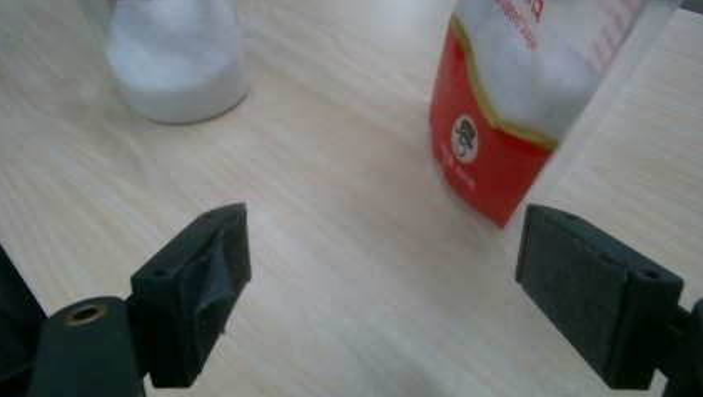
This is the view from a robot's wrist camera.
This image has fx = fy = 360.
**Question:** distance the point at <505, 202> and the point at <202, 289>
I need it in millimeters.
**Answer:** 137mm

**Question:** Estimate how far from the lens the point at <89, 110> is. I need it in millimeters.
**Answer:** 233mm

**Question:** How much depth separates the point at <505, 202> from the point at <695, 217>? I need it in millimeters.
**Answer:** 37mm

